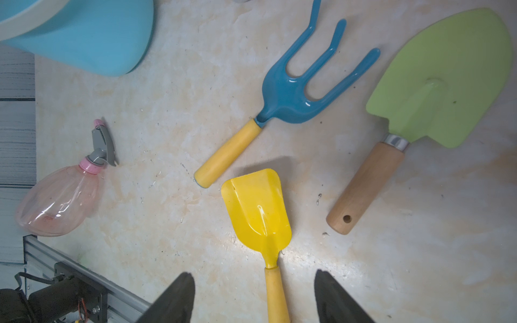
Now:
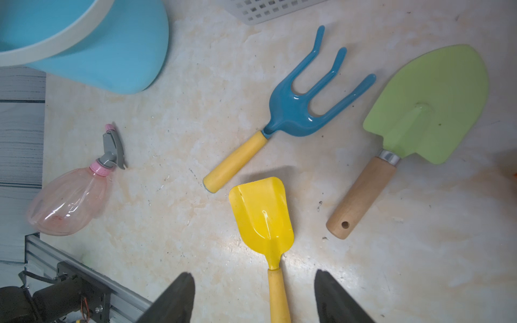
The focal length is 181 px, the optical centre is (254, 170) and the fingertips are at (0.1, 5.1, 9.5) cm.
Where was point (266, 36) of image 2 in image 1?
[258, 14]
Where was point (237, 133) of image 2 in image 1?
[229, 123]
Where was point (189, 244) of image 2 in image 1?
[183, 243]
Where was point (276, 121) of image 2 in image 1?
[270, 107]
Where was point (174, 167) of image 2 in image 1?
[165, 161]
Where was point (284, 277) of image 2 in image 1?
[283, 276]
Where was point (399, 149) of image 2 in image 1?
[407, 132]
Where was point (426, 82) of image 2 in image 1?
[439, 54]
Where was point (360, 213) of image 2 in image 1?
[364, 205]
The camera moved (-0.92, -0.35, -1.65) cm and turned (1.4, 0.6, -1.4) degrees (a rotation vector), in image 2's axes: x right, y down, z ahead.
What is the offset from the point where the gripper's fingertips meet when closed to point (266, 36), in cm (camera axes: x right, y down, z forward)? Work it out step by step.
Match in image 1: (258, 14)
Lens distortion: small
Corrected for the turn = (258, 14) rotated by (-1.4, -0.6, 1.4) degrees = (260, 22)
Shift in y = 22 - 36 = -14 px
Pixels from centre = 22 - 170 = -148 px
Depth = (focal length * move down - pixels from centre * move ahead) / shift = (181 * (-0.35) - (-148) * (-1.65)) / (-14) = (-63.35 - 244.2) / (-14) = -307.55 / (-14) = 22.0 cm
Right of the camera: about 1.5 cm
Down from the camera: about -15.3 cm
From the fingertips = (right, down, depth) - fingertips = (1.5, -15.3, 22.0) - (0.1, 5.1, 9.5) = (1.4, -20.4, 12.5) cm
Between the fingers? no
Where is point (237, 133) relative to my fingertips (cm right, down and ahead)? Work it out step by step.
Match in image 1: (229, 123)
Lens distortion: small
Corrected for the turn = (229, 123) rotated by (-1.4, -0.6, 1.4) degrees = (228, 127)
Shift in x = 228 - 237 = -9 px, too small to triangulate
Depth: about 24.4 cm
Right of the camera: about -2.3 cm
Down from the camera: about -4.6 cm
From the fingertips = (right, down, depth) - fingertips = (-2.3, -4.6, 24.4) - (0.1, 5.1, 9.5) = (-2.4, -9.7, 14.9) cm
Between the fingers? no
